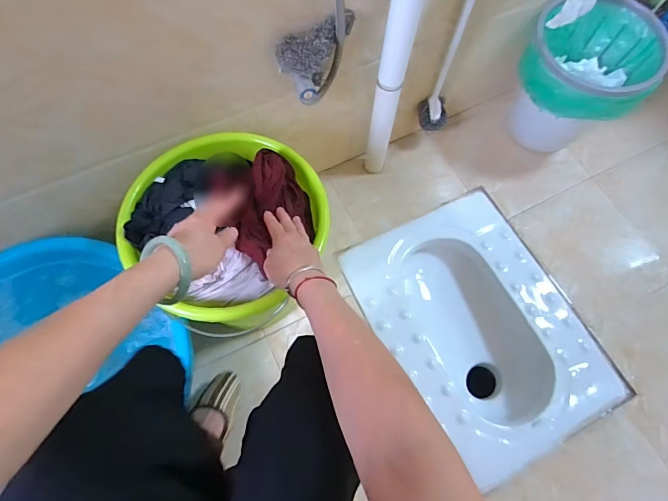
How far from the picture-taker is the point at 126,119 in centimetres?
62.1

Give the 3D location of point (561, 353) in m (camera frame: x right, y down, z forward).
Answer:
(0.487, 0.221, 0.854)

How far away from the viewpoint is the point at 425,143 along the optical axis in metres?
1.009

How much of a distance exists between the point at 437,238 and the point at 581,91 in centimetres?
40.3

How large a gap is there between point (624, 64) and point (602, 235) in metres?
0.374

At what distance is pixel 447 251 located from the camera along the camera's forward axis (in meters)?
0.968

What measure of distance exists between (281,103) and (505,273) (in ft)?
2.014

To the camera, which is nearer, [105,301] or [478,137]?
[105,301]

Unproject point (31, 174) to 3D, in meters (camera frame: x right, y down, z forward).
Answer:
(-0.502, -0.126, 0.647)

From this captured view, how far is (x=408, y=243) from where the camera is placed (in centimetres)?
93.8

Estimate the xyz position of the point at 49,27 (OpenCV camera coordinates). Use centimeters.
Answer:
(-33.5, -26.3, 46.1)

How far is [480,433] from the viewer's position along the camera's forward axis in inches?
31.62

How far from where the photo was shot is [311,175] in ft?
2.088

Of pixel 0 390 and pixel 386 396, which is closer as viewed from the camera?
pixel 0 390

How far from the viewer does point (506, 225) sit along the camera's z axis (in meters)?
0.949

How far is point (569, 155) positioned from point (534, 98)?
0.261 meters

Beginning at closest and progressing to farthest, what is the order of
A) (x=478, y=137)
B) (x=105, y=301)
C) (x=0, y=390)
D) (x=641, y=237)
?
(x=0, y=390)
(x=105, y=301)
(x=641, y=237)
(x=478, y=137)

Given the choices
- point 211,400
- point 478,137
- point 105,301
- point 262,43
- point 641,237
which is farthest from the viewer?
point 478,137

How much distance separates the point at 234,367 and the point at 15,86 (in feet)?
1.904

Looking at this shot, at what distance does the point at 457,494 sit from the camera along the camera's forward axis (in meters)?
0.257

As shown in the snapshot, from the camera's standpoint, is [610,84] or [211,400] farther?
[610,84]

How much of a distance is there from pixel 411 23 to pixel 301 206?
12.89 inches

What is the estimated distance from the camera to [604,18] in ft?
2.811
